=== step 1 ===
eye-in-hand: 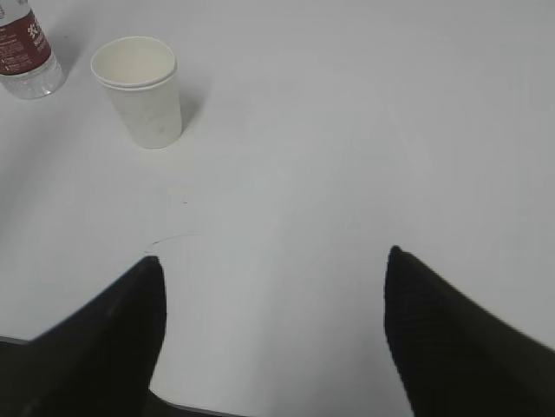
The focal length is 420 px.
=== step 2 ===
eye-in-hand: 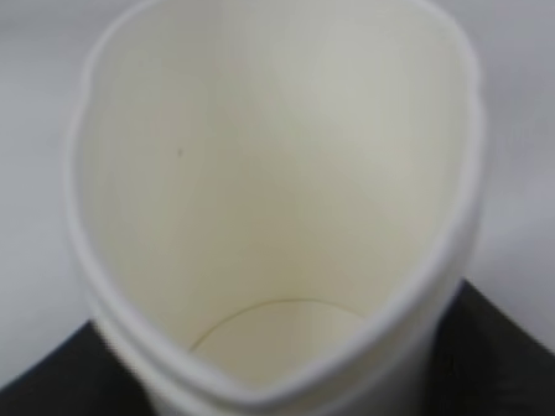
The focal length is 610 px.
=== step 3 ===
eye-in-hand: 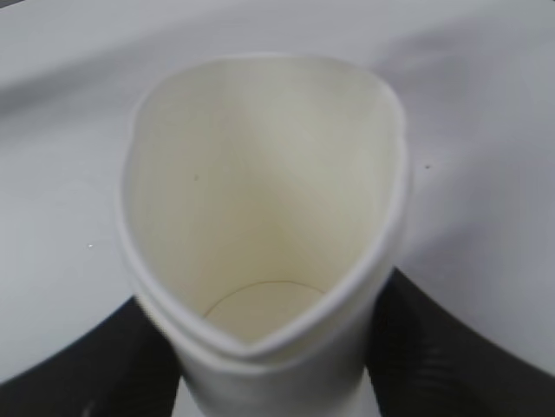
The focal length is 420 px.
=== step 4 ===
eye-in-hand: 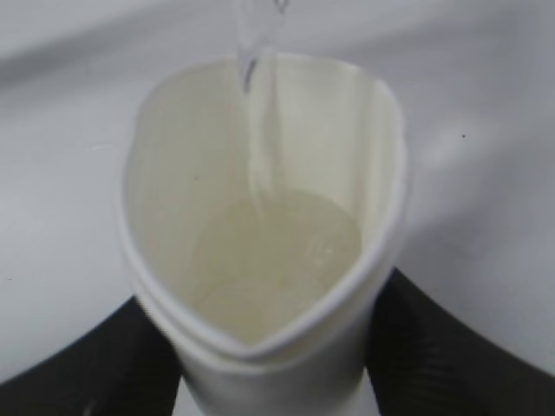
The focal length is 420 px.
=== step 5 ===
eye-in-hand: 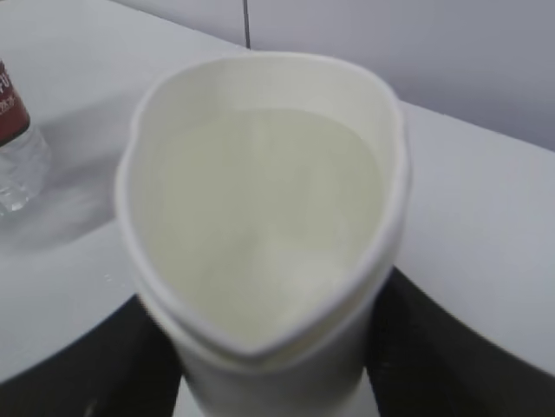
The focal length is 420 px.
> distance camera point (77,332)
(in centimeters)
18 cm
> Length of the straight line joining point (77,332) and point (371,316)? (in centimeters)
14 cm
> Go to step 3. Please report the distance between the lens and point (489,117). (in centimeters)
29 cm
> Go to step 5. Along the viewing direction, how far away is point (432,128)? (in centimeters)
29 cm
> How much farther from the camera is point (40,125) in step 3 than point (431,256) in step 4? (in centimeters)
18 cm
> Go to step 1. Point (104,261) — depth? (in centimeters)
36 cm
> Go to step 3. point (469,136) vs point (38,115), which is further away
point (38,115)
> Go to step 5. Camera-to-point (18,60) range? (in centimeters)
43 cm
